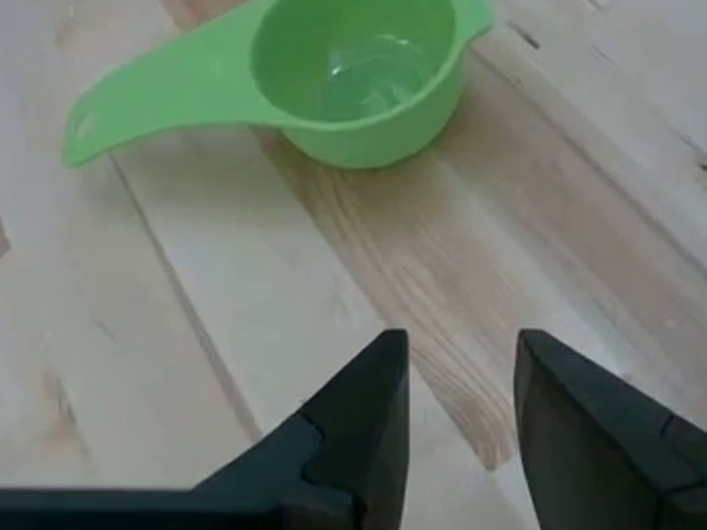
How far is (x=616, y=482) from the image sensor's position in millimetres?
65

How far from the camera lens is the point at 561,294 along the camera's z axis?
176 mm

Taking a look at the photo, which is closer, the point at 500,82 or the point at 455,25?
the point at 455,25

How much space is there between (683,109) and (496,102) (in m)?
0.057

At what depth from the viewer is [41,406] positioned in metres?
0.198

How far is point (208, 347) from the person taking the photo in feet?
0.637

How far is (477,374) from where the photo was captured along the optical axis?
172 mm

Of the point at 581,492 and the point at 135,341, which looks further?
the point at 135,341

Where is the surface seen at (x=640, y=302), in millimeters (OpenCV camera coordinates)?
(76, 10, 170)

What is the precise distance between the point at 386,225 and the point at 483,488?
7.9 cm

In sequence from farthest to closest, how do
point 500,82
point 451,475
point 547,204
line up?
point 500,82 > point 547,204 > point 451,475

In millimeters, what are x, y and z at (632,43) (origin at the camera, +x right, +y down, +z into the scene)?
(90, -71, 205)

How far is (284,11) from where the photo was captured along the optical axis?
0.669 feet

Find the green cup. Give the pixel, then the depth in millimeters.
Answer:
[355,64], 217 millimeters

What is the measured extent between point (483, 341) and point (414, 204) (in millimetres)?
48

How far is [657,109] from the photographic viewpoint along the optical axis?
19.3 cm

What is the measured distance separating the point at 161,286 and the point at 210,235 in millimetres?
21

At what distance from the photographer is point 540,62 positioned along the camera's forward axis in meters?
0.210
